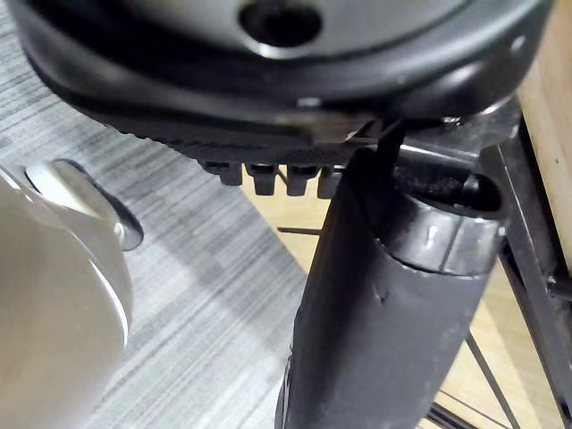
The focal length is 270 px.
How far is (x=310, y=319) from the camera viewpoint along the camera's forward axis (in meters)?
0.063

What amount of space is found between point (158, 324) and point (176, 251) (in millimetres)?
169

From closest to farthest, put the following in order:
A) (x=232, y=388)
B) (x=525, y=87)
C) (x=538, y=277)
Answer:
(x=525, y=87)
(x=538, y=277)
(x=232, y=388)

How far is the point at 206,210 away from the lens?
0.636 m

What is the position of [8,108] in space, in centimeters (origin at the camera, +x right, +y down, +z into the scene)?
(-51.4, -21.5, 46.3)

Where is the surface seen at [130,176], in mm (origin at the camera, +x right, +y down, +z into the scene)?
(-346, -109, 555)

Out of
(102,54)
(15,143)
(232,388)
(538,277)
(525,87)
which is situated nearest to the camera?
(102,54)

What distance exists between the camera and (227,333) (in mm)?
682

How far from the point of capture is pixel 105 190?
53.7 centimetres

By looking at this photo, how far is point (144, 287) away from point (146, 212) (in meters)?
0.164

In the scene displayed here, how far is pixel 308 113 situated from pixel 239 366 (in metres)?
0.772

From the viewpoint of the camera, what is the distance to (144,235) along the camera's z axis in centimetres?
57.8

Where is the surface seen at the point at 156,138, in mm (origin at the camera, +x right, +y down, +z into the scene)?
(-31, -20, 60)

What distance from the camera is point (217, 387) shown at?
0.679 m

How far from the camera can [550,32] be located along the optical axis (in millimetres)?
107

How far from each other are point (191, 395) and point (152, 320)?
0.216 meters

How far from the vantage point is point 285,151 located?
82 mm

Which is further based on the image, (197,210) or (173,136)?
(197,210)

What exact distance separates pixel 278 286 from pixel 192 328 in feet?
0.769

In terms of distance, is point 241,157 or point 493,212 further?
point 241,157

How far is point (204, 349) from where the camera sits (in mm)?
657

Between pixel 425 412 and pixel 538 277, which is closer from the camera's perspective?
pixel 425 412

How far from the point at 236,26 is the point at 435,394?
0.080 m
